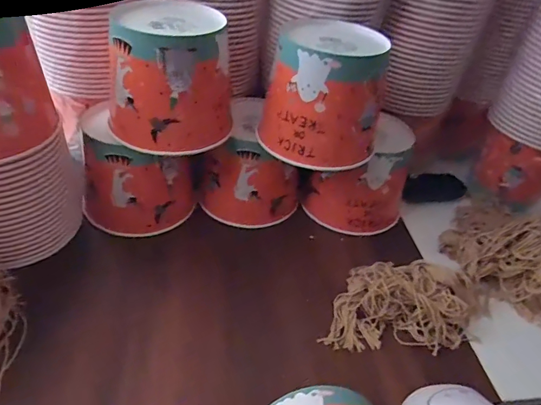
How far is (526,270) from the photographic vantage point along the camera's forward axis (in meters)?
0.563

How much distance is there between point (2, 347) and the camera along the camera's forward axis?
0.450 m

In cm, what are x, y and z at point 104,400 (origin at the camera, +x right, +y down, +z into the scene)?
(-16.8, 20.0, 43.5)

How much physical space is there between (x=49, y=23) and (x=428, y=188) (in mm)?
641

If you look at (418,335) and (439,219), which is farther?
(439,219)

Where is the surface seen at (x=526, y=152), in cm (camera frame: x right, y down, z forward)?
(40.2, -7.9, 67.6)

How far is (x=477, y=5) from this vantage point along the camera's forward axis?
0.582 m

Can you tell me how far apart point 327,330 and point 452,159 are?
444 millimetres

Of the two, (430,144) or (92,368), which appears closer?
(92,368)

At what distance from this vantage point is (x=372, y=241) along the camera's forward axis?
653 millimetres

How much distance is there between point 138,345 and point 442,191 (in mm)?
565

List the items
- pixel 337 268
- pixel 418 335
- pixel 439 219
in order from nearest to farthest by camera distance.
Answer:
1. pixel 418 335
2. pixel 337 268
3. pixel 439 219

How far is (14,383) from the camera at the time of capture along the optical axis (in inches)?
17.09

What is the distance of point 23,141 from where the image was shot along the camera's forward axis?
1.532ft

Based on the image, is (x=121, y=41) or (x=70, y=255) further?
(x=70, y=255)

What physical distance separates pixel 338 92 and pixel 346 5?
0.150 m

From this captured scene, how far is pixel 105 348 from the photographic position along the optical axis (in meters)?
0.481

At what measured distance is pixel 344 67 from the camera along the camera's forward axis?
46.2 cm

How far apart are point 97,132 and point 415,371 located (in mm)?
470

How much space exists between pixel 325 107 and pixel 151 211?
27.1 cm

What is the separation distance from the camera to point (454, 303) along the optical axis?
0.522 metres

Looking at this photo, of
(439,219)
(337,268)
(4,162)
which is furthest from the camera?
(439,219)

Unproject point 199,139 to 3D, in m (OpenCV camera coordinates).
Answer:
(-0.088, -0.077, 0.532)
